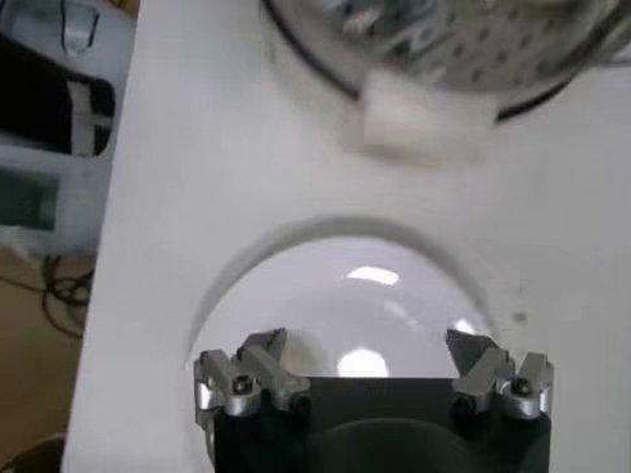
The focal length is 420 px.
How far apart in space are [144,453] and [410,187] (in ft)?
1.227

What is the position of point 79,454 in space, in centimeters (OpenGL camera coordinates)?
(-22.3, -20.6, -41.3)

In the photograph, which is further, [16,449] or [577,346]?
[16,449]

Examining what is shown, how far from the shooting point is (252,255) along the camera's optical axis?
434 mm

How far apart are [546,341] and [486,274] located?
3.95 inches

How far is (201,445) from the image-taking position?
0.408 metres

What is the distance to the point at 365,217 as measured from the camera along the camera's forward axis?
1.442 ft

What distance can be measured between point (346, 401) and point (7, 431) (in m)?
1.327

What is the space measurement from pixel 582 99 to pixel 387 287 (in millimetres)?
315

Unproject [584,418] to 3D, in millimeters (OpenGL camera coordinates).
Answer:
(295, -200, -436)

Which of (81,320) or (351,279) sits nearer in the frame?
(351,279)

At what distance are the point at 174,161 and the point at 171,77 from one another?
0.087m

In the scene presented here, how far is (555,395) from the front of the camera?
43.8cm

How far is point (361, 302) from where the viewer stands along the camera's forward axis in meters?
0.427

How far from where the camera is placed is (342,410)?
0.145 meters

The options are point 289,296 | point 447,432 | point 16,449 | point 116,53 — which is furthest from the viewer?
point 16,449

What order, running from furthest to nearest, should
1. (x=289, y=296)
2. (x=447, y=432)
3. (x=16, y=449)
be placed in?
(x=16, y=449) > (x=289, y=296) > (x=447, y=432)

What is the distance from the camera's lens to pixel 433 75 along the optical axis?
24.6 cm

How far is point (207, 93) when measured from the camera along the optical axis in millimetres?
443

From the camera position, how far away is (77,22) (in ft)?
3.123

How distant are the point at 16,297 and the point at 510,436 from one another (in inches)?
51.52

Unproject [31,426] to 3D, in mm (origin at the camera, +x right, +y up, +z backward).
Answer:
(-724, -486, -1127)

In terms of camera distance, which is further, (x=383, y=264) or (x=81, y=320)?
(x=81, y=320)
